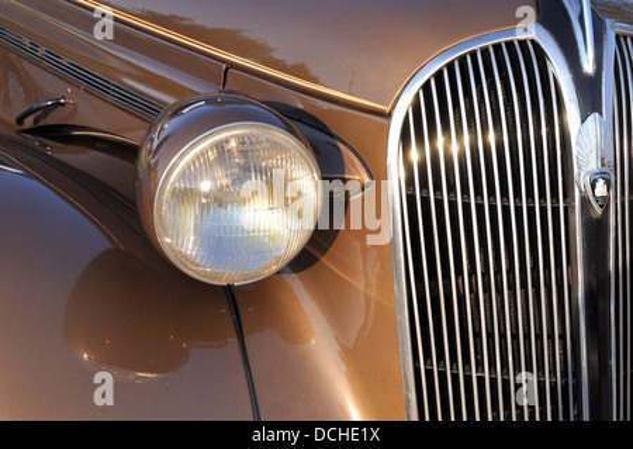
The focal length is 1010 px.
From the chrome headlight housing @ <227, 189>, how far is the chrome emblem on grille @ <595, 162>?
0.45 m

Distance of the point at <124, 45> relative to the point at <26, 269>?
0.37 m

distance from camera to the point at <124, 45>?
1.39 m

